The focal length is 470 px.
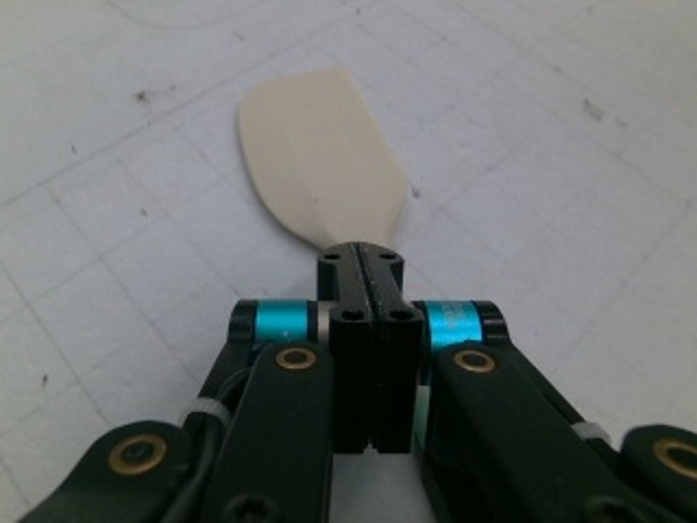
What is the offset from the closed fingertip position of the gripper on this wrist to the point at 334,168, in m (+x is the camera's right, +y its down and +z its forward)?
(-0.004, -0.035, 0.025)

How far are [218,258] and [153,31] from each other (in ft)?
0.310

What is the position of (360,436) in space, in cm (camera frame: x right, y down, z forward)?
(0.2, 2.9, 7.7)

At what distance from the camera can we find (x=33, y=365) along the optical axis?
0.100m

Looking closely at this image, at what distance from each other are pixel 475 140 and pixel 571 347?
0.068 metres

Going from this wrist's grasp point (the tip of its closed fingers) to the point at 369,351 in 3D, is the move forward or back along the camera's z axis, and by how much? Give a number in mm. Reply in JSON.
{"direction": "back", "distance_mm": 39}

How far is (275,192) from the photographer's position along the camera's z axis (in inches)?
5.19

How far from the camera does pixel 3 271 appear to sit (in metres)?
0.110

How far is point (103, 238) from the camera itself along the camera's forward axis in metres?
0.118

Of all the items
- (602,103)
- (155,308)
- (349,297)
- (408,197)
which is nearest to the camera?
(349,297)

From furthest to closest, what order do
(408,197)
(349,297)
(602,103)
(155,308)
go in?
(602,103) → (408,197) → (155,308) → (349,297)

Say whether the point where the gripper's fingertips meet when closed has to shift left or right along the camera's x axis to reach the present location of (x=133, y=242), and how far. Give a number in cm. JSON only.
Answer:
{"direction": "left", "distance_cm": 5.6}

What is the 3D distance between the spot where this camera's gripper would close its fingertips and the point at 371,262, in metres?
0.021

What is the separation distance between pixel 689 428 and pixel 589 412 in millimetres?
23

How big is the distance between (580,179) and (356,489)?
0.366ft

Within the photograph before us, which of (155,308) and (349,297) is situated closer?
(349,297)

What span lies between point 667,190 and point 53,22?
208 mm

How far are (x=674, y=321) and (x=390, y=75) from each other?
0.110m

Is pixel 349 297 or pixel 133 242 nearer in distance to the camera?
pixel 349 297

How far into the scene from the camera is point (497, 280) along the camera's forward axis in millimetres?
128

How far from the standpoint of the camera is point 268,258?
0.122m

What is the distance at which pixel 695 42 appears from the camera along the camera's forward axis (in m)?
0.191

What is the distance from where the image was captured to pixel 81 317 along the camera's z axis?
107 millimetres

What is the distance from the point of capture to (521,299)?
0.413 feet

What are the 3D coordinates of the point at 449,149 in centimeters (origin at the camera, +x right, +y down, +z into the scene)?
(3.1, -3.5, 14.8)

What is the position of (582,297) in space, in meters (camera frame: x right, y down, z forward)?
(0.061, 0.009, 0.129)
